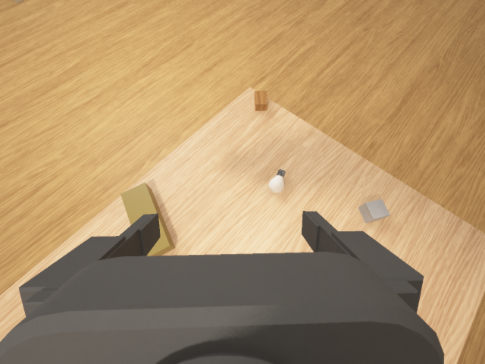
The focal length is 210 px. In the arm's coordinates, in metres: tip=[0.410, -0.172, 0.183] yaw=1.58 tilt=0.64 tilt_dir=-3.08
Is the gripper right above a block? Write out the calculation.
Block: at (147, 204)
Spot straight below the gripper: (239, 254)
Offset right in the picture: about -0.146 m
Offset up in the picture: about 0.079 m
Picture right, in the arm's axes = (cos(yaw), sin(yaw)) = (cos(1.58), sin(1.58)) = (-0.009, 1.000)
Picture up, in the arm's axes = (-sin(yaw), cos(yaw)) = (-1.000, -0.009)
Move = offset right * picture right + offset up * picture up = -0.146 * (-0.009, 1.000) + 0.079 * (-1.000, -0.009) = (-0.078, -0.147) m
Target = tip + move = (0.410, -0.172) + (-0.078, -0.147) = (0.332, -0.319) m
Distance to move = sqrt((-0.078)^2 + (-0.147)^2) = 0.166 m
Lined up (within 0.02 m)? 0.166 >= 0.02, so no
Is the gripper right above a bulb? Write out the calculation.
Bulb: at (277, 182)
Spot straight below the gripper: (239, 254)
Offset right in the picture: about 0.067 m
Offset up in the picture: about 0.111 m
Picture right, in the arm's axes = (cos(yaw), sin(yaw)) = (cos(1.58), sin(1.58)) = (-0.009, 1.000)
Picture up, in the arm's axes = (-sin(yaw), cos(yaw)) = (-1.000, -0.009)
Move = offset right * picture right + offset up * picture up = 0.067 * (-0.009, 1.000) + 0.111 * (-1.000, -0.009) = (-0.112, 0.066) m
Target = tip + move = (0.410, -0.172) + (-0.112, 0.066) = (0.298, -0.106) m
Distance to move = sqrt((-0.112)^2 + 0.066^2) = 0.130 m
Lined up (within 0.02 m)? 0.130 >= 0.02, so no
